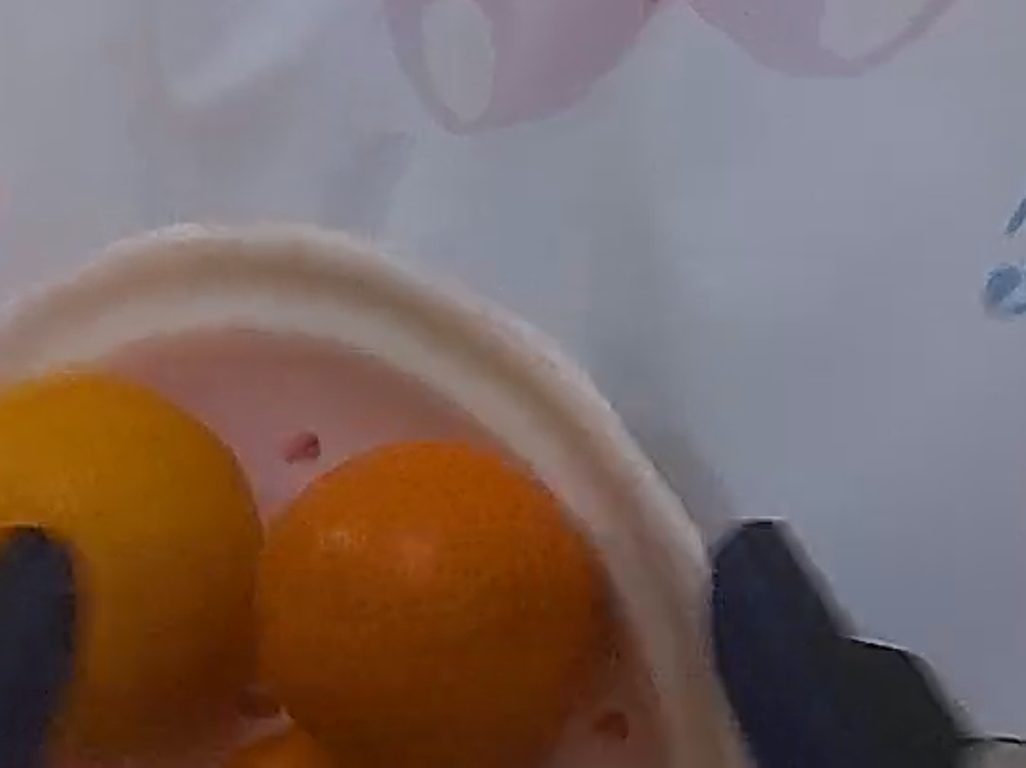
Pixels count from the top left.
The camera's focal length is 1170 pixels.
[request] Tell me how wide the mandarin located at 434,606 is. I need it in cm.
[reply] 4.5
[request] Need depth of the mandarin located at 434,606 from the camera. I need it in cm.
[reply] 13.3
